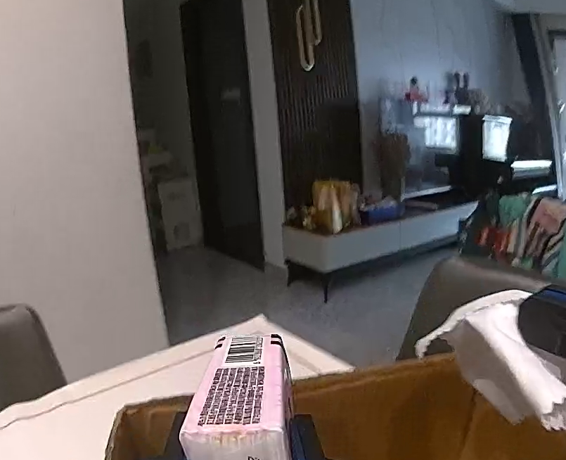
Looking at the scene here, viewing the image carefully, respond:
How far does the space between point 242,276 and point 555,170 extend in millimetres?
3452

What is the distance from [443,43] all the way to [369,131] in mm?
1275

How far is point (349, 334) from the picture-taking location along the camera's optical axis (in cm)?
207.0

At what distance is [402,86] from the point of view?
3.046 meters

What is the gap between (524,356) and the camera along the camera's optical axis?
0.123 metres

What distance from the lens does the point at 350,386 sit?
0.762ft

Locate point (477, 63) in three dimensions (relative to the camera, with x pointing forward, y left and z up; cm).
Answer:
(360.7, -182.7, 164.3)

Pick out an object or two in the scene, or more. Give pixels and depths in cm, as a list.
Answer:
- white folded tissue (515,367): 12.2 cm
- open cardboard box (515,437): 21.1 cm
- pink tissue pack (245,458): 8.6 cm

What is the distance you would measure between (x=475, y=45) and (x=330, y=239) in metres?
2.727

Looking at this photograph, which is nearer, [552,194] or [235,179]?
[235,179]

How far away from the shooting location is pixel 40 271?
1.153 meters

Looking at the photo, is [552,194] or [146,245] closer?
[146,245]

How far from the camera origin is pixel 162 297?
2653 millimetres

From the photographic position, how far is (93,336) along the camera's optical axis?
1.285 meters

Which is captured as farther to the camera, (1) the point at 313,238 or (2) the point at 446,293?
(1) the point at 313,238

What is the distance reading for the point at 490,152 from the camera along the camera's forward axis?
357.8 centimetres

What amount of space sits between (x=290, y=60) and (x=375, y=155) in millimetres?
912

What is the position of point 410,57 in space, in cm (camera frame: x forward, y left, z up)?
(306.5, -98.2, 136.1)
